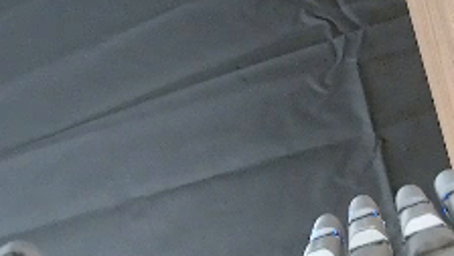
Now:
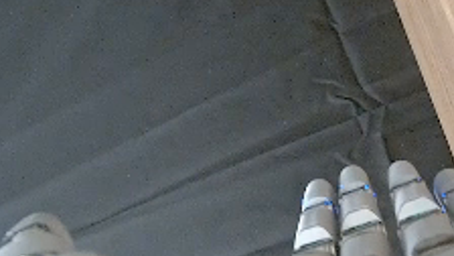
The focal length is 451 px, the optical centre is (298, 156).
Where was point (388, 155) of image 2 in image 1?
[362, 83]
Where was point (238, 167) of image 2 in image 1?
[201, 86]
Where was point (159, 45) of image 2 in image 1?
out of view
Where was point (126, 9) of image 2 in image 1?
out of view
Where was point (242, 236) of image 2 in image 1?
[203, 159]
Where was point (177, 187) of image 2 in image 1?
[135, 104]
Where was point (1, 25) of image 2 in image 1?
out of view
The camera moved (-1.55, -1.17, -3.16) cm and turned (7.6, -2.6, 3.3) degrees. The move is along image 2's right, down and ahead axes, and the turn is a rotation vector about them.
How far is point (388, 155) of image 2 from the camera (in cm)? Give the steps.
In image 1: (362, 83)
Lens distortion: small, but non-square pixels can throw off triangulation
Depth by eye ≈ 53.8 cm
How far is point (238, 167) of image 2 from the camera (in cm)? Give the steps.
In image 1: (201, 86)
Lens distortion: small, but non-square pixels can throw off triangulation
Depth by eye ≈ 57.1 cm
